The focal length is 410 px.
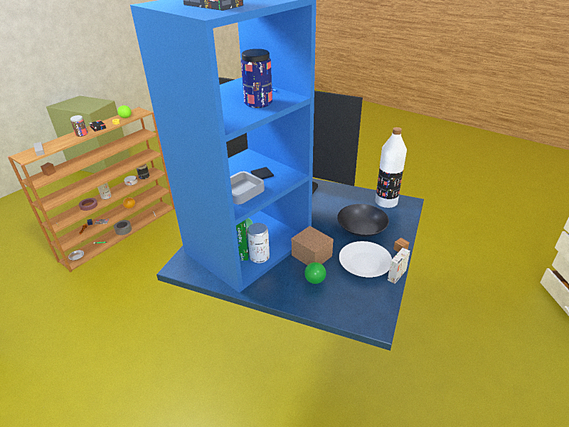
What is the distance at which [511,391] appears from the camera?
1.95 meters

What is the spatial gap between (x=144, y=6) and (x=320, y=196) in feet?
3.16

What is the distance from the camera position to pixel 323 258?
4.461ft

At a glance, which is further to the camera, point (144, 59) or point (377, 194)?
point (377, 194)

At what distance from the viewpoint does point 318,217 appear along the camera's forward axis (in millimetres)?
1572

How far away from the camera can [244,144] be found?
1695 millimetres

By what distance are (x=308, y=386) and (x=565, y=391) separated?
3.972 ft

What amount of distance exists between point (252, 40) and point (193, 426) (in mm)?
1625

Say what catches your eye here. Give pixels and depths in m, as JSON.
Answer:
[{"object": "ball", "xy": [315, 272], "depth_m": 1.254}, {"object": "block", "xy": [400, 244], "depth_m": 1.385}, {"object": "bowl", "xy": [363, 220], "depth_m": 1.545}, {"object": "tray", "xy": [245, 186], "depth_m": 1.253}]

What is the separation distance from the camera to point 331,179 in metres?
1.61

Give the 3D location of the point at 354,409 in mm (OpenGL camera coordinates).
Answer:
(321, -899, -1897)

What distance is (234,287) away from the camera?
128.0cm

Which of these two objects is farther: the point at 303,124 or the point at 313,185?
the point at 313,185

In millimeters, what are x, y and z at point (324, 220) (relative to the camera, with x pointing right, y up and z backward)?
(151, -28, -1553)

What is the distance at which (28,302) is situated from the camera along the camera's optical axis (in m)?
2.46

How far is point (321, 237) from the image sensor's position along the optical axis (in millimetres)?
1357

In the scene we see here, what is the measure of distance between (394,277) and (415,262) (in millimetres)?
1483
